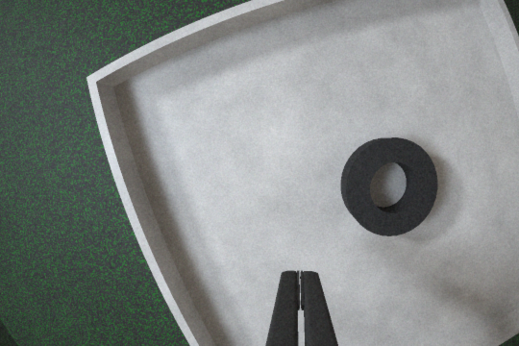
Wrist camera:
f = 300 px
I'm aiming for the roll of tape seen at (x=413, y=193): left or right from here? Answer in JSON.
Answer:
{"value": "right"}
I'm aiming for the tray seen at (x=279, y=140): left or right from here? Answer in JSON.
Answer:
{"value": "left"}
I'm aiming for the surface at (x=438, y=203): left or right from here? Answer in JSON.
Answer:
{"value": "right"}
If I wanted my jaws lined up with the surface at (x=308, y=94), how far would I slide sideways in centimetres? Answer in JSON. Count left as positive.
Answer:
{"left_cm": -0.6}
What is the distance that the fingertips are from the surface at (x=290, y=206) in centimetres? Answer in JSON.
Answer:
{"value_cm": 6.4}
how far ahead along the gripper direction is the tray seen at (x=279, y=140)
Measure in centimetres. Answer in JSON.
Answer:
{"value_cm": 8.0}
From the wrist camera's point of view, how high or low is the tray seen at (x=279, y=140) relative to the gripper's aim in centimetres? Answer in JSON. Count down as positive.
Answer:
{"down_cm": -3.6}
